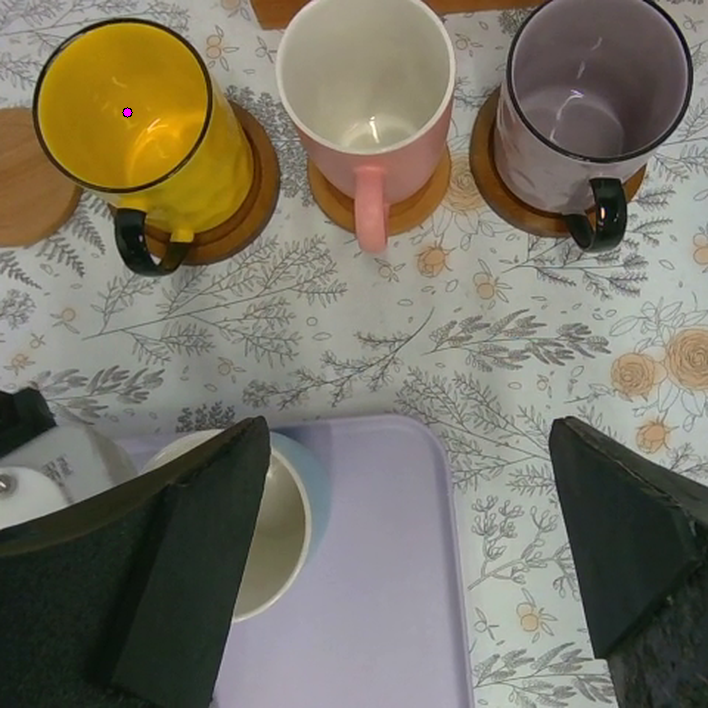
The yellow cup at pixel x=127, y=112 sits 28.9 cm from the gripper's fingertips.
